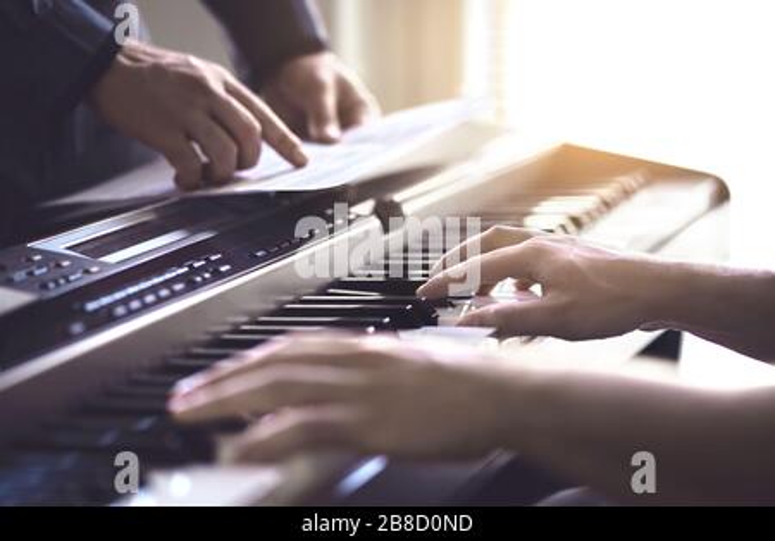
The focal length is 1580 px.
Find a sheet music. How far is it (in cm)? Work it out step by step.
Position in the image: (324, 159)
Edge pixels: (55, 204), (479, 111)
Apparent size = sqrt((479 - 55)**2 + (204 - 111)**2) = 434 px
Physical size ~ 29.6 cm
Distance from the camera = focal length * physical size / apparent size = 1580 * 29.6 / 434 = 107.8 cm
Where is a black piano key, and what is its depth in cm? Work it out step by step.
Position in the image: (362, 310)
Edge pixels: (281, 309), (431, 321)
Apparent size = sqrt((431 - 281)**2 + (321 - 309)**2) = 150 px
Physical size ~ 8.0 cm
Distance from the camera = focal length * physical size / apparent size = 1580 * 8.0 / 150 = 84.3 cm
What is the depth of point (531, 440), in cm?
66.6
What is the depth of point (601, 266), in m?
0.87
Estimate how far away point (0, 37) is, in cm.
96.2
